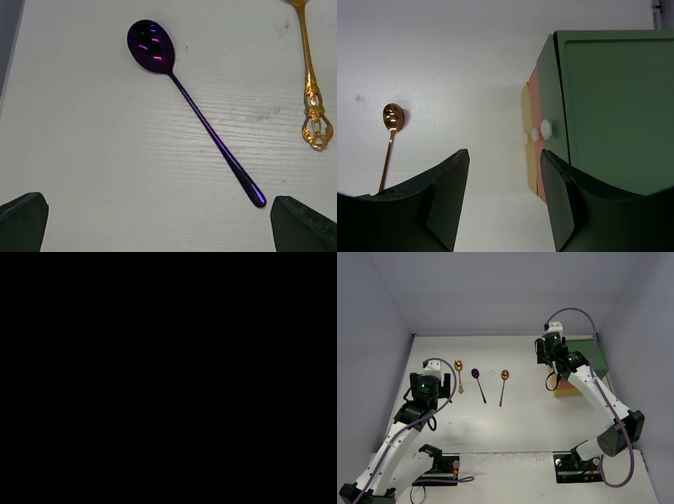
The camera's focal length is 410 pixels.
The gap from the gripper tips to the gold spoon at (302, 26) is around 0.284 meters.
